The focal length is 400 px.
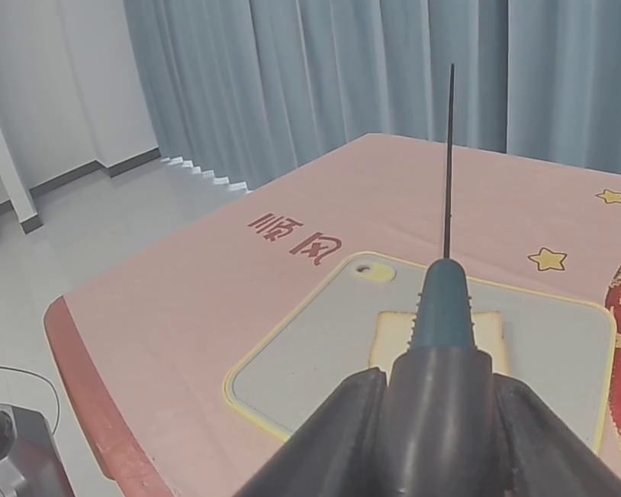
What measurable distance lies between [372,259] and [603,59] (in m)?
0.800

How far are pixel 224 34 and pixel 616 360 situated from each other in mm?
2007

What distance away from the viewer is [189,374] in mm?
332

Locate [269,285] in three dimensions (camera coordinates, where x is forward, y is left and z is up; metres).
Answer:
(0.409, 0.041, -0.036)

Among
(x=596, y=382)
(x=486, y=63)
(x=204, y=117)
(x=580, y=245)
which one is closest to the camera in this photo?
(x=596, y=382)

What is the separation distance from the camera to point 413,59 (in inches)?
43.74

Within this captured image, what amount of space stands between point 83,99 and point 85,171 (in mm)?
708

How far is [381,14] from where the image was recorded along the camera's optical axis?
1.096 m

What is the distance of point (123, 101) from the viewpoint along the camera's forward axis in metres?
3.079

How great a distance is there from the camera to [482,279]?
0.337 m

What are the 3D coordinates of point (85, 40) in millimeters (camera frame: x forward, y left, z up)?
(2722, 1807, 1450)

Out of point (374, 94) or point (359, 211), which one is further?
point (374, 94)

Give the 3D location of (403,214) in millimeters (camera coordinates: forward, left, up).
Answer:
(460, -109, 38)

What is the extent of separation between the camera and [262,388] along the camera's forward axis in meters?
0.303

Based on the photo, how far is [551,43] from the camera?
0.758m

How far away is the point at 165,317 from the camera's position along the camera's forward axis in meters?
0.400

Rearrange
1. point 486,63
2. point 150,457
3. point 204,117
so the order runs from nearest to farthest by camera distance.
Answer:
point 150,457 → point 486,63 → point 204,117

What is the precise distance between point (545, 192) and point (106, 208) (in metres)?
2.901

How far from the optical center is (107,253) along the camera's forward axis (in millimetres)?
2230

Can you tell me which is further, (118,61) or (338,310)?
(118,61)

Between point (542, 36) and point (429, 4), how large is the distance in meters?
0.348

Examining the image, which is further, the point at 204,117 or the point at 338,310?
the point at 204,117

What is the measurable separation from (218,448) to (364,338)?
5.24 inches
